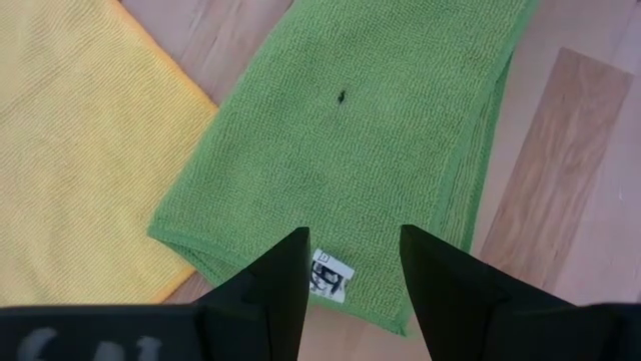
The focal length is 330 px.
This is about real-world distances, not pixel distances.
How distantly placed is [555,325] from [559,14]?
0.230 meters

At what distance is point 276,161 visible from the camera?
7.27 inches

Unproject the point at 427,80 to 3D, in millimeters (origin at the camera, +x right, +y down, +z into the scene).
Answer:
(61, -60, 189)

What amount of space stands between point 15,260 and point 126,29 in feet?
0.493

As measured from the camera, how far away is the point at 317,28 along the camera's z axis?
182 mm

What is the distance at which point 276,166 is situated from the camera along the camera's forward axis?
185mm

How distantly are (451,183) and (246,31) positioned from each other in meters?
0.154

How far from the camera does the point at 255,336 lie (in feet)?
0.166

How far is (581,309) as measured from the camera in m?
0.040

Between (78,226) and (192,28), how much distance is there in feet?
0.447

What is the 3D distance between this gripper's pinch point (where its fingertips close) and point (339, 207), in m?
0.077

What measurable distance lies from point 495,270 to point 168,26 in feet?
0.724

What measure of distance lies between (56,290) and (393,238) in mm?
194

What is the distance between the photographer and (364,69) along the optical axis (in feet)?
0.616

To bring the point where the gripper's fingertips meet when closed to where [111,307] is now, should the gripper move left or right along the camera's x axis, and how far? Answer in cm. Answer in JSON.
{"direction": "left", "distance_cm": 3.3}

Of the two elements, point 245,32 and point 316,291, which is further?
point 245,32

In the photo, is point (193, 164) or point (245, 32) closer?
point (193, 164)

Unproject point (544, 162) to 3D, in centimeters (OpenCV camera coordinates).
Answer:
(13.0, -1.2, 19.0)

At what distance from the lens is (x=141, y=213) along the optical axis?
0.187 metres

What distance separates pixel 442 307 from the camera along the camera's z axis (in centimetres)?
7.6

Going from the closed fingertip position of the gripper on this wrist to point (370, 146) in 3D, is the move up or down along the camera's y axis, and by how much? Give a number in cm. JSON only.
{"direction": "up", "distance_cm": 4.1}

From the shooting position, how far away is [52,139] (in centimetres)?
19.2

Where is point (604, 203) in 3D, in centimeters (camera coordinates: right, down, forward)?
(16.4, 1.1, 18.7)

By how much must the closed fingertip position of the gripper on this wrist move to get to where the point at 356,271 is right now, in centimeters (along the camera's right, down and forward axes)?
(0.8, 2.9, 7.0)
